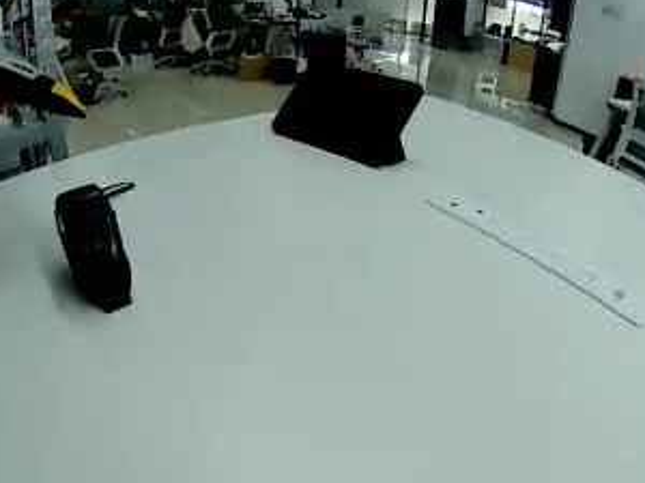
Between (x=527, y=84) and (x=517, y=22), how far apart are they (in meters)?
1.098

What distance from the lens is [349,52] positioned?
17.325 ft

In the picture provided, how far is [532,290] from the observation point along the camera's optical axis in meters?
0.425

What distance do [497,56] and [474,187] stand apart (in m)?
5.976

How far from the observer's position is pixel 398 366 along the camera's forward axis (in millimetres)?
320

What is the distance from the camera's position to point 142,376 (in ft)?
0.945

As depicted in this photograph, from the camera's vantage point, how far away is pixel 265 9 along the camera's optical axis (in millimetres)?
5133

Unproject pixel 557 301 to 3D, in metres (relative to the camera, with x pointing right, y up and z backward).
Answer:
(0.238, -0.052, -0.414)

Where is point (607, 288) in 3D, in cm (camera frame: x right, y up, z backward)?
(32.8, -4.1, -44.8)

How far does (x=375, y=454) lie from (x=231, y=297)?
183 millimetres

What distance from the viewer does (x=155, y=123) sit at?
10.637 ft

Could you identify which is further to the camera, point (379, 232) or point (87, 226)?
point (379, 232)

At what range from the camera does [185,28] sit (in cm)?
477.3

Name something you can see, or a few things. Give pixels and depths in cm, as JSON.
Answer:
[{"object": "tape measure", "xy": [93, 243], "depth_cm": 32.9}, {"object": "tablet", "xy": [349, 114], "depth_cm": 69.0}]

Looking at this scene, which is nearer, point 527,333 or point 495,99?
point 527,333

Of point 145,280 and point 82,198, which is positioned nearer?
point 82,198

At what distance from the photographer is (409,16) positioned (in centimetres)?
593.7

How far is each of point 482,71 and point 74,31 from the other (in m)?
4.798
